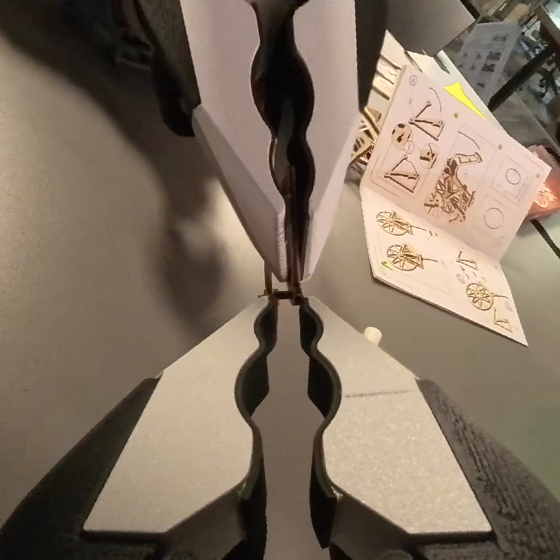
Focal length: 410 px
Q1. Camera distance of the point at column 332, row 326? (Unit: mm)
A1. Approx. 114 mm.

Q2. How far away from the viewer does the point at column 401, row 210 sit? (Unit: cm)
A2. Approx. 32.8 cm.

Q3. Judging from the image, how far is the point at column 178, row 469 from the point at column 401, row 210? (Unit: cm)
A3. Approx. 29.4 cm.

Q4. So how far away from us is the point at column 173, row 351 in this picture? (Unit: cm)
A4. Approx. 16.1 cm.

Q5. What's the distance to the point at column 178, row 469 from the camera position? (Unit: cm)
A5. Approx. 7.1 cm.

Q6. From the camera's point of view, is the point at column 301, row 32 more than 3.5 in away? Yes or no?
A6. Yes.

